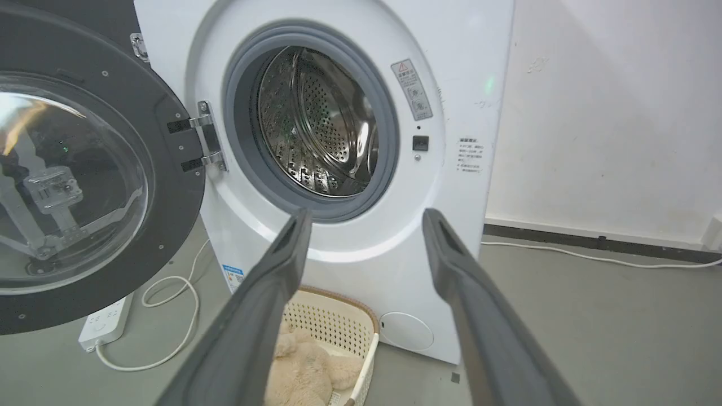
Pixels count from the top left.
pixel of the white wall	<608, 102>
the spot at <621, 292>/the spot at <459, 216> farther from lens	the spot at <621, 292>
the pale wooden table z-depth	no pale wooden table in this image
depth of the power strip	71.5cm
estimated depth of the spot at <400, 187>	44.5cm
